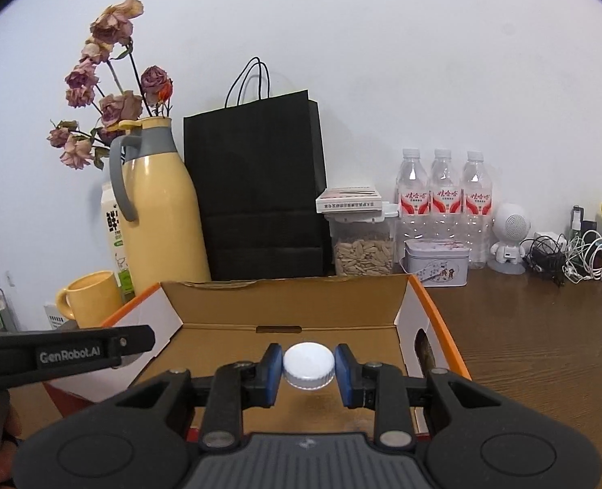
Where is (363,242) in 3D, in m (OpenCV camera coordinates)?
(0.098, -0.004, 0.471)

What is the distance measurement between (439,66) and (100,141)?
711 mm

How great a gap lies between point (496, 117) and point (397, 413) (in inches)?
24.68

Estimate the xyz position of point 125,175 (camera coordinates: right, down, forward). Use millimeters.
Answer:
(-262, -111, 391)

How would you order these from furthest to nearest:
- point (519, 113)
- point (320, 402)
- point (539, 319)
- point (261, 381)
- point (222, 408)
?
point (519, 113)
point (539, 319)
point (320, 402)
point (261, 381)
point (222, 408)

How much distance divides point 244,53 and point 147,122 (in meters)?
0.290

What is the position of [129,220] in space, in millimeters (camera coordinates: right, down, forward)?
(-250, -41, 388)

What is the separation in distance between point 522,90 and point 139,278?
802mm

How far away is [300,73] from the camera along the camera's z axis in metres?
0.537

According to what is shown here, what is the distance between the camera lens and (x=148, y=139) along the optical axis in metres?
0.399

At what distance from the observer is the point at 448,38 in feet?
1.470

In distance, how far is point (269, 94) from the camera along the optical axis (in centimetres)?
56.1

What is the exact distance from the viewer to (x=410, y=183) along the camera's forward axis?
1.692ft

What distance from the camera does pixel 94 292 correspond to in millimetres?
382

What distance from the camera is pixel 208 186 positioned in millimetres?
530

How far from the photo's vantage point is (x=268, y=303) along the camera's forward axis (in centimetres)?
35.8

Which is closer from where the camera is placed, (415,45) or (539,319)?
(539,319)

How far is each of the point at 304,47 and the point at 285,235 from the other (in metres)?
0.390

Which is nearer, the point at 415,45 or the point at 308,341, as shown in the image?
the point at 308,341

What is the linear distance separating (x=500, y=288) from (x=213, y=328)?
0.454 metres

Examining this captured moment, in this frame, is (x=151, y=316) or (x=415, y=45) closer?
(x=151, y=316)

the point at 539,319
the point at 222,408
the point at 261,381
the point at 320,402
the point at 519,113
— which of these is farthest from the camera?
the point at 519,113

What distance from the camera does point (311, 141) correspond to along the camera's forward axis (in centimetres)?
45.4
